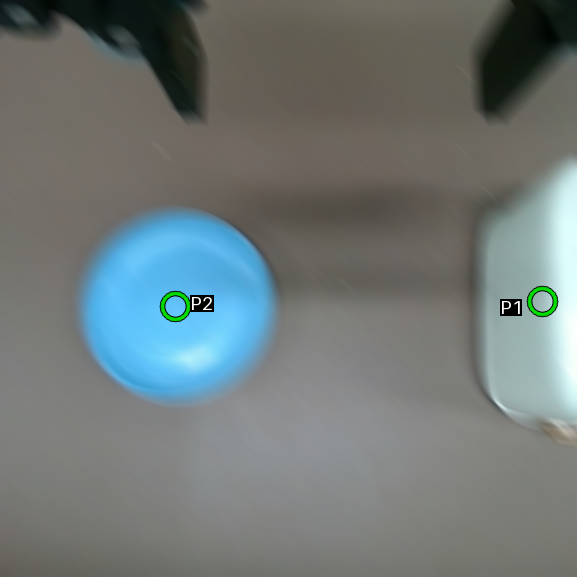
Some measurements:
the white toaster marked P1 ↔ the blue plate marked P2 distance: 0.36 m.
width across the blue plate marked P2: 0.20 m.
